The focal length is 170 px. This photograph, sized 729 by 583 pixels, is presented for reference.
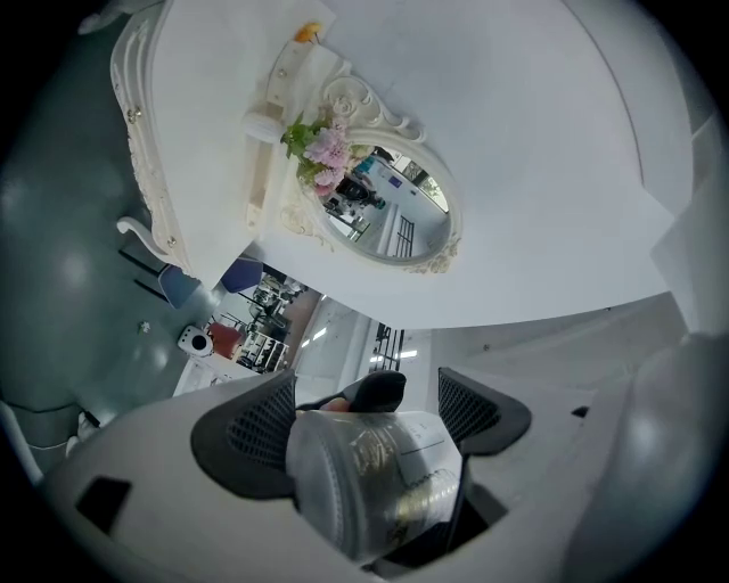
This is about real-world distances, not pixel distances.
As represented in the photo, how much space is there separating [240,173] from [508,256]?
1068 mm

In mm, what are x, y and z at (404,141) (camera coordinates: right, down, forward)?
(107, -414, 386)

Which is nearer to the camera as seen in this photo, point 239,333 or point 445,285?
point 445,285

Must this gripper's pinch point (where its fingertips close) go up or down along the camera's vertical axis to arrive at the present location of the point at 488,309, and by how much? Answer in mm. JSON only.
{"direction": "down", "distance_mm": 68}

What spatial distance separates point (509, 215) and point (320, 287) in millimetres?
1144

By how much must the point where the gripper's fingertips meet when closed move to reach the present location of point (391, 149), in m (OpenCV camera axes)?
(0.063, -0.457, 0.301)

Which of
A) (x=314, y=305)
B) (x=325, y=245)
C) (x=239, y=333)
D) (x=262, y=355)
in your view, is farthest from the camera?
(x=314, y=305)

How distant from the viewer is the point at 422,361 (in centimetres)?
414.0

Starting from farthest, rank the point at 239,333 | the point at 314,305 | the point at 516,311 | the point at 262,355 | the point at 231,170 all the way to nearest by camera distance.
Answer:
the point at 314,305, the point at 262,355, the point at 239,333, the point at 516,311, the point at 231,170

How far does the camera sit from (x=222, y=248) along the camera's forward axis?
541mm

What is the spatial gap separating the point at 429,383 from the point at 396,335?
1473mm

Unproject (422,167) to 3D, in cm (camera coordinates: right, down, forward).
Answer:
(16.6, -36.6, 43.9)

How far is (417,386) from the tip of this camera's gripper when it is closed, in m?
4.565

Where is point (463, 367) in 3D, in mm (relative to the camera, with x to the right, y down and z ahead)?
(2311, 1853, 3610)

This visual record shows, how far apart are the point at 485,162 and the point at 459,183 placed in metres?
0.111

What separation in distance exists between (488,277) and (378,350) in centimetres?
326.0

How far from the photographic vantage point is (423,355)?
421.2cm

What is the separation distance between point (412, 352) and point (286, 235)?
172.79 inches

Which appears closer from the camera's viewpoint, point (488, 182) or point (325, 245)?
point (488, 182)

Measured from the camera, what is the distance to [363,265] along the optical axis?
2.830 ft

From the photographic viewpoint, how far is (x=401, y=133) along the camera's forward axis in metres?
0.373

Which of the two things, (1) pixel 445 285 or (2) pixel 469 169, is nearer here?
(2) pixel 469 169

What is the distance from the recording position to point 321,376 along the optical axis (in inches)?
137.49

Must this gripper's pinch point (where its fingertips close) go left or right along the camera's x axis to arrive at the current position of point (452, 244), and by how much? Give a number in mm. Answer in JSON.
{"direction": "right", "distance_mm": 325}

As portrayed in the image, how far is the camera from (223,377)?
70.36 inches

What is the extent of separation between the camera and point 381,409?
3.47 inches

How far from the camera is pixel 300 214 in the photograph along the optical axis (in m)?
0.677
